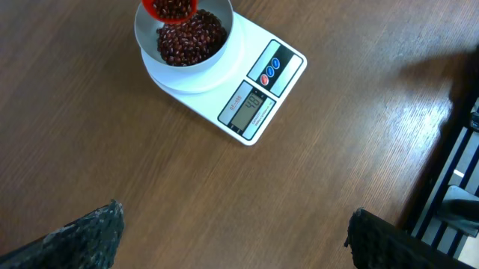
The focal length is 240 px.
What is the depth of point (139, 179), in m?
0.35
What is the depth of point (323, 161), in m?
0.34
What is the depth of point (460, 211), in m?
0.29
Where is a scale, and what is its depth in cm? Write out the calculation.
Location: (235, 93)
Edge pixels: (190, 108), (249, 21)
Apparent size = sqrt((249 - 190)**2 + (108 - 21)**2) = 105 px
Real size ~ 15.2 cm
Distance = focal length * real size / apparent size = 240 * 15.2 / 105 = 34.7 cm
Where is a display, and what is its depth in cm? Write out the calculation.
Location: (251, 104)
Edge pixels: (237, 126), (257, 96)
Apparent size = sqrt((257 - 237)**2 + (126 - 96)**2) = 36 px
Real size ~ 5.0 cm
Distance = focal length * real size / apparent size = 240 * 5.0 / 36 = 33.3 cm
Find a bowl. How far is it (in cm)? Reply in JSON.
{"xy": [144, 27], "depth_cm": 30.5}
